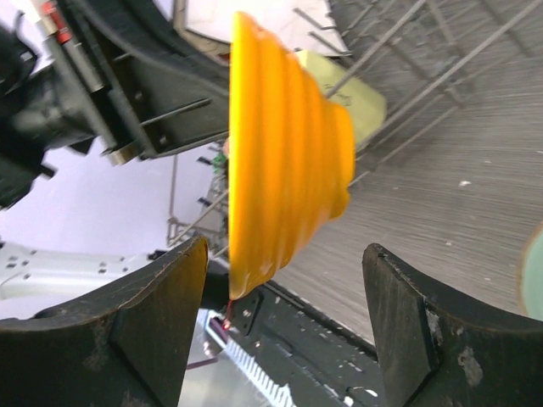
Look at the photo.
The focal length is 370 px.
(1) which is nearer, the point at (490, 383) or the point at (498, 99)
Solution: the point at (490, 383)
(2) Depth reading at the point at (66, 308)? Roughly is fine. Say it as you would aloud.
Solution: eight centimetres
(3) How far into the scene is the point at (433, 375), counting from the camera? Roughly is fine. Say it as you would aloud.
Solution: seven centimetres
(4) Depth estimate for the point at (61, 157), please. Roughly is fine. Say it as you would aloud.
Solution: seventy-five centimetres
